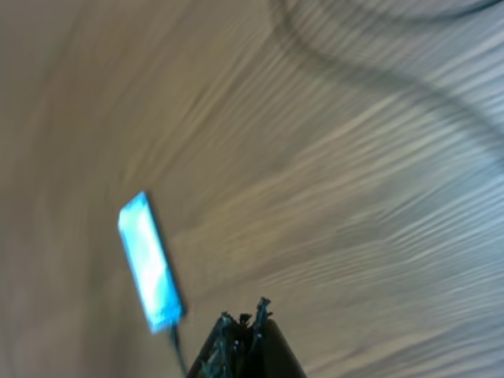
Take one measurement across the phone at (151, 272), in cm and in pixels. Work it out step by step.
Actual span ≈ 16.4 cm
Edge pixels: (129, 202), (169, 327)
Apparent span = √((169 − 129)² + (327 − 202)²) = 131 px
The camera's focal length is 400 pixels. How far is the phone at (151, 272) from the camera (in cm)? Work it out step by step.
Depth = focal length × actual span ÷ apparent span = 400 × 16.4 ÷ 131 = 50.1 cm
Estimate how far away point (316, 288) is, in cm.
33.8
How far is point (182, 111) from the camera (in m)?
0.44
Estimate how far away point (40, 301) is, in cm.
75.8
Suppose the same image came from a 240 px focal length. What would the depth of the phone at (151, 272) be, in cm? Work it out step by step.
Depth = focal length × actual span ÷ apparent span = 240 × 16.4 ÷ 131 = 30.0 cm
